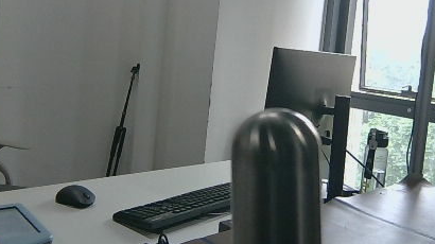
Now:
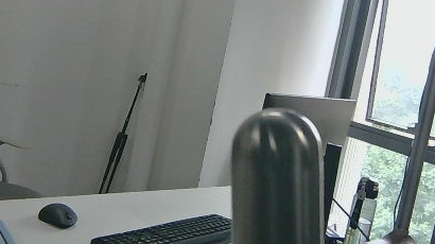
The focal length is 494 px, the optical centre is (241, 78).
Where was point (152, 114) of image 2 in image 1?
[149, 102]
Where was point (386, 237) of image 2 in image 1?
[402, 181]
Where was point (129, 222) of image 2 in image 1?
[147, 195]
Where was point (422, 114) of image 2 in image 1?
[425, 58]
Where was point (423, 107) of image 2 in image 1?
[425, 51]
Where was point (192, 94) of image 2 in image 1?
[188, 78]
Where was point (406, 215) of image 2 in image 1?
[419, 160]
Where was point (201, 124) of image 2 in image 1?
[200, 106]
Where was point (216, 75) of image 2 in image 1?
[210, 56]
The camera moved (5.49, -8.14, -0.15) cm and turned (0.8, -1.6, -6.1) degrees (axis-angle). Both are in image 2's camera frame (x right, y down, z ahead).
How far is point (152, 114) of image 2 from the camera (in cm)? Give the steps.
In image 1: (149, 102)
Lens distortion: small
With the camera's turn undone = (149, 102) rotated by (-0.8, 1.6, 6.1) degrees = (161, 100)
Shift in y = 100 - 114 = -14 px
Pixels from centre = 100 - 78 = 22 px
Depth = (focal length * move down - pixels from centre * move ahead) / shift = (494 * (-8.14) - 22 * (-0.15)) / (-14) = (-4021.16 - (-3.3)) / (-14) = -4017.86 / (-14) = 287.0 cm
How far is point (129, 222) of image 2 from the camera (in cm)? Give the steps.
In image 1: (147, 195)
Lens distortion: small
With the camera's turn undone = (147, 195) rotated by (-0.8, 1.6, 6.1) degrees = (149, 192)
Shift in y = 192 - 222 = -30 px
Pixels from centre = 192 - 78 = 114 px
Depth = (focal length * move down - pixels from centre * move ahead) / shift = (494 * (-8.14) - 114 * (-0.15)) / (-30) = (-4021.16 - (-17.1)) / (-30) = -4004.06 / (-30) = 133.5 cm
